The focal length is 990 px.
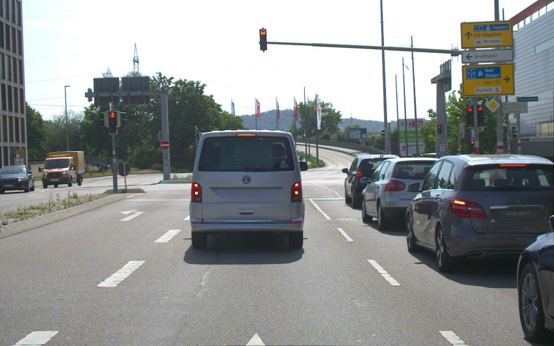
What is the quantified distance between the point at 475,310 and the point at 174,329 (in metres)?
3.16

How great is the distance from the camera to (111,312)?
9.72 metres

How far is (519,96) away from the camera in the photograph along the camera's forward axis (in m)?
37.6

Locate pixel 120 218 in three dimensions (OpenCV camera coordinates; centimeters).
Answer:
(-384, 122, 2461)

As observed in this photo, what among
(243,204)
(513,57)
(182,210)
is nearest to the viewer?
(243,204)

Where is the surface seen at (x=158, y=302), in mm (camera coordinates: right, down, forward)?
(-1248, 1409, 10564)

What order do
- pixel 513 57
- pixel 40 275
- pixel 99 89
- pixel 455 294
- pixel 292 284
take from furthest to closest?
1. pixel 99 89
2. pixel 513 57
3. pixel 40 275
4. pixel 292 284
5. pixel 455 294

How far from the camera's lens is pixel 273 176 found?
15655 mm

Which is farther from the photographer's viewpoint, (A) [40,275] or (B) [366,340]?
(A) [40,275]

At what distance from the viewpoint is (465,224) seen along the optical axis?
41.3 ft

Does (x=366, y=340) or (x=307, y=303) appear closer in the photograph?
(x=366, y=340)

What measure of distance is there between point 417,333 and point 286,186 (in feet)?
23.8

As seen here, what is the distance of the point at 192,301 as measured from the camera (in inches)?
410

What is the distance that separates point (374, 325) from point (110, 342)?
7.91 feet

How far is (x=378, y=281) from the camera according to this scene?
40.0 ft

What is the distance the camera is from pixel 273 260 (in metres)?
14.9

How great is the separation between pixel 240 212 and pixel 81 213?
425 inches

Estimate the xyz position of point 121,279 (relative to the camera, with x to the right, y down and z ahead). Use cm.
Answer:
(-193, 138, 1244)

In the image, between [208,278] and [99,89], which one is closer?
[208,278]

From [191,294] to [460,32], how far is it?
28697 millimetres

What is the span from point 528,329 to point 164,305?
12.8 ft

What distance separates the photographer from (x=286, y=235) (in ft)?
52.3

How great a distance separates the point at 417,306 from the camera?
10.2m
